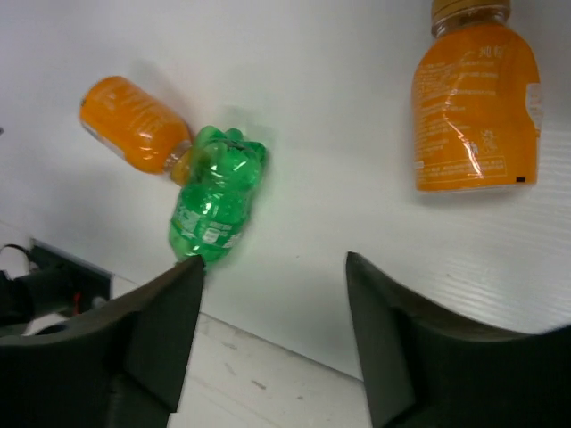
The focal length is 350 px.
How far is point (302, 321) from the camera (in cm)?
32.0
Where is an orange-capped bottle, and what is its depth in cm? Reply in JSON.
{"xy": [129, 120], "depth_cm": 29.8}
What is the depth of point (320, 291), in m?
0.30
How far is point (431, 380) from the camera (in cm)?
6.3
